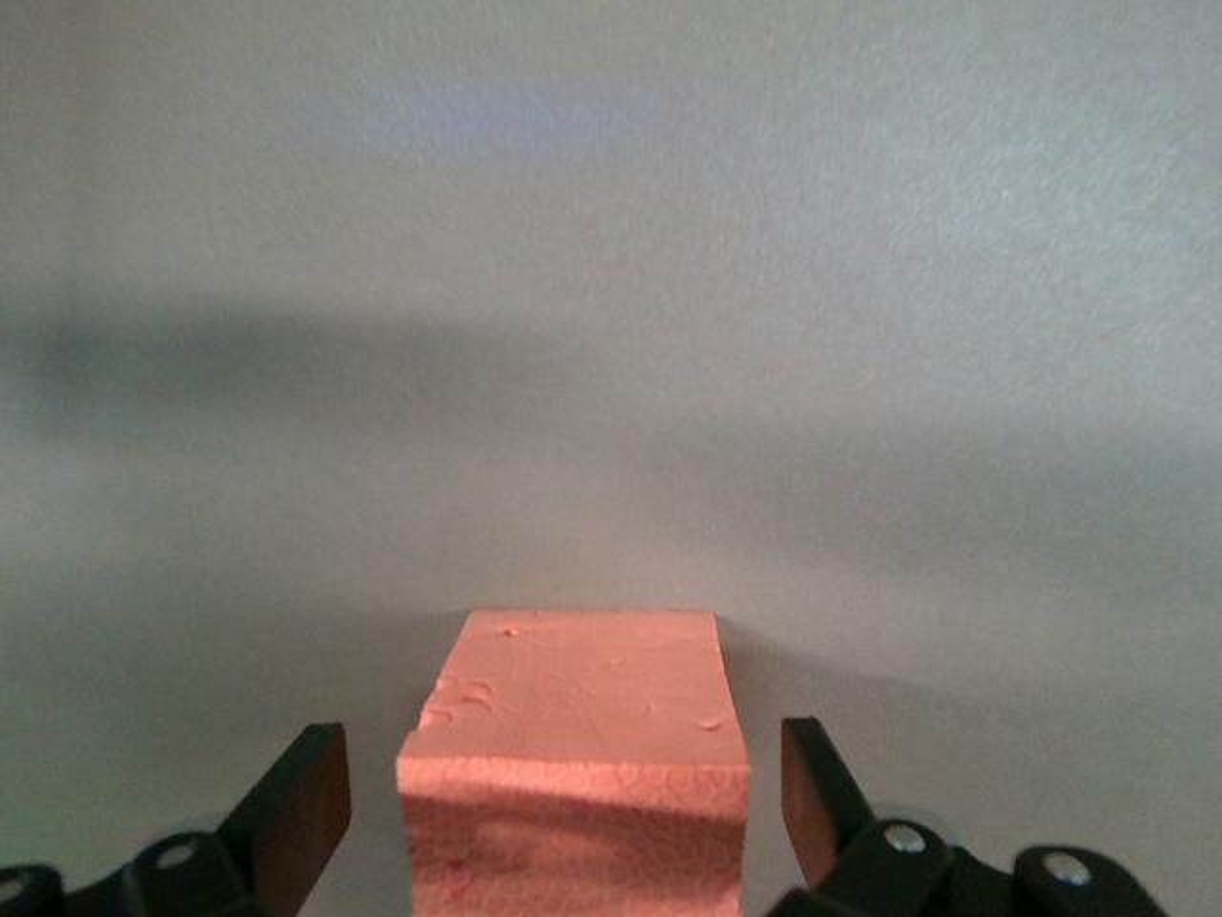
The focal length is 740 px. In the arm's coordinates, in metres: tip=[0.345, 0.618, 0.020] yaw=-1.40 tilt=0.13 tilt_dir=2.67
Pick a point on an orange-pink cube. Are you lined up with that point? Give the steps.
Orange-pink cube: pixel (573, 755)
Where the gripper would land: (566, 730)
Offset right in the picture ≈ 0.006 m
Offset up in the picture ≈ 0.018 m, after correcting for the viewing angle (in raw pixels, the point is below the landing spot)
Picture right, in the arm's axes = (cos(yaw), sin(yaw)) = (cos(-1.40), sin(-1.40)) = (0.170, -0.985)
Picture up, in the arm's axes = (-sin(yaw), cos(yaw)) = (0.985, 0.170)
Move = offset right × picture right + offset up × picture up = 0.006 × (0.170, -0.985) + 0.018 × (0.985, 0.170) = (0.019, -0.003) m
Target = tip + move = (0.345, 0.618) + (0.019, -0.003) = (0.364, 0.615) m
Distance to move = √(0.019² + (-0.003)²) = 0.019 m
Lined up (within 0.02 m)? 0.019 < 0.02, so yes
